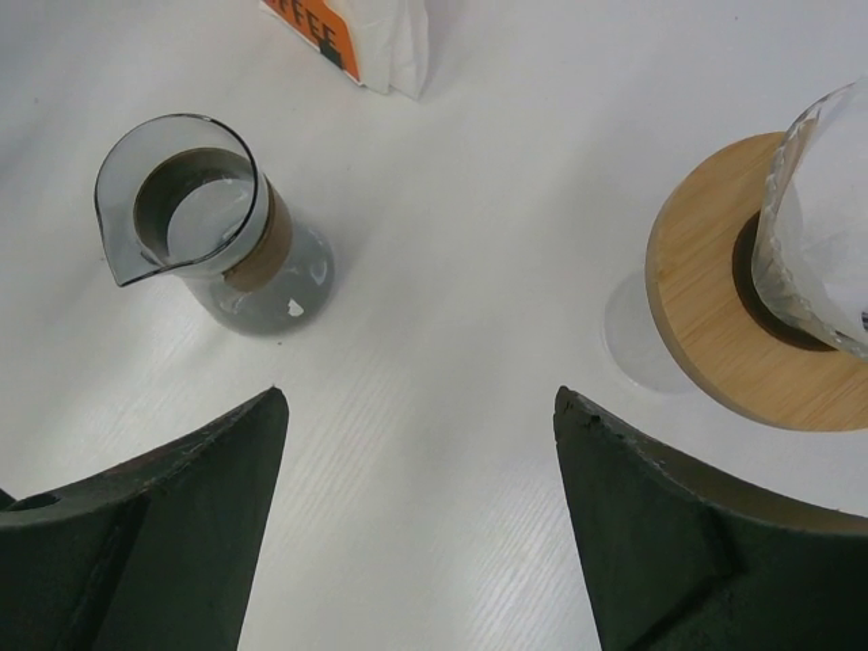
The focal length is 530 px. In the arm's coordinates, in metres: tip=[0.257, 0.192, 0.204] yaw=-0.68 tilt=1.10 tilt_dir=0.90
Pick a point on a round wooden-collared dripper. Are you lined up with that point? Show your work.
Round wooden-collared dripper: at (781, 380)
Where the gripper would land if it went straight down: (427, 431)
Error right in the image ≈ 0.131 m
Error up in the image ≈ 0.012 m
Image right, in the arm's axes = (cos(yaw), sin(yaw)) = (cos(-0.68), sin(-0.68)) = (0.778, -0.629)
Image up, in the arm's axes = (-sin(yaw), cos(yaw)) = (0.629, 0.778)
Move = error right · image right + error up · image up = 0.131 · (0.778, -0.629) + 0.012 · (0.629, 0.778) = (0.109, -0.073) m
Goal = tip + move = (0.257, 0.192) + (0.109, -0.073) = (0.366, 0.119) m
Length of the move = √(0.109² + (-0.073)²) = 0.131 m
Lined up (within 0.02 m)? 0.131 ≥ 0.02, so no
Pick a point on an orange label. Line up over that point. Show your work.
Orange label: at (320, 33)
Where the gripper would land if it went straight down: (427, 431)
Error right in the image ≈ -0.075 m
Error up in the image ≈ 0.262 m
Image right, in the arm's axes = (cos(yaw), sin(yaw)) = (cos(-0.68), sin(-0.68)) = (0.778, -0.629)
Image up, in the arm's axes = (-sin(yaw), cos(yaw)) = (0.629, 0.778)
Move = error right · image right + error up · image up = -0.075 · (0.778, -0.629) + 0.262 · (0.629, 0.778) = (0.106, 0.251) m
Goal = tip + move = (0.257, 0.192) + (0.106, 0.251) = (0.363, 0.443) m
Length of the move = √(0.106² + 0.251²) = 0.272 m
Already lined up (within 0.02 m)? 0.272 ≥ 0.02, so no
